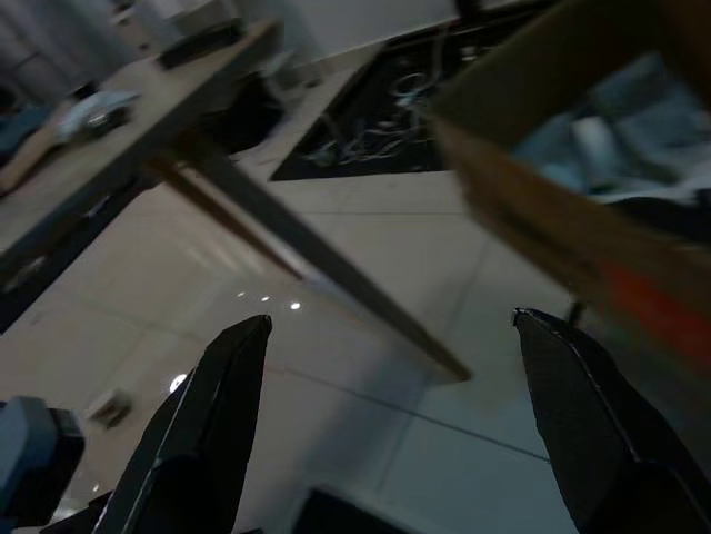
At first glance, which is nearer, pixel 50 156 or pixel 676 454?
pixel 676 454

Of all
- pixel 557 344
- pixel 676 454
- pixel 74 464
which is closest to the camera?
pixel 676 454

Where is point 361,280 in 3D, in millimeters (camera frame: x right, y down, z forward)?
(9, 31, 744)

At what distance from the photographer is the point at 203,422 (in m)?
0.071

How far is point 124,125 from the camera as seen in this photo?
1.579ft

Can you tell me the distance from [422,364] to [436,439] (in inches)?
7.90

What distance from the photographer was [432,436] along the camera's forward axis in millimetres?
948

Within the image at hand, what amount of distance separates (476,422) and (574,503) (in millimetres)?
922

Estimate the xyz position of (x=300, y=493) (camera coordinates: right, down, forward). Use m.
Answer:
(-0.124, 0.513, 0.995)

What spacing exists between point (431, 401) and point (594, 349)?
981 mm

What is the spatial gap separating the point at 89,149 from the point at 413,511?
2.643 feet

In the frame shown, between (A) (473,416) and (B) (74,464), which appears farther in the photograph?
(A) (473,416)

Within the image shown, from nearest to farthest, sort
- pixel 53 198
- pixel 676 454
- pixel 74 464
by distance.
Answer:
pixel 676 454
pixel 74 464
pixel 53 198

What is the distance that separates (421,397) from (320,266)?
19.54 inches

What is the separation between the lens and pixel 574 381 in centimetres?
8.3

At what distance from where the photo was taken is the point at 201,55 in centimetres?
52.8

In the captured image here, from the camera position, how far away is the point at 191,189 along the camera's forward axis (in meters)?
1.033

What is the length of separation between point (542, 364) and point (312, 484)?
102.6 cm

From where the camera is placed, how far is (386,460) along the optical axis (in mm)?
959

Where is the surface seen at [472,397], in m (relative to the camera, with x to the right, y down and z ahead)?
(0.252, 0.293, 0.973)

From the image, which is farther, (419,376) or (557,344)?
(419,376)

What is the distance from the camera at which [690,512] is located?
61 millimetres

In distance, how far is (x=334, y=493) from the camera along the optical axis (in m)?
0.954
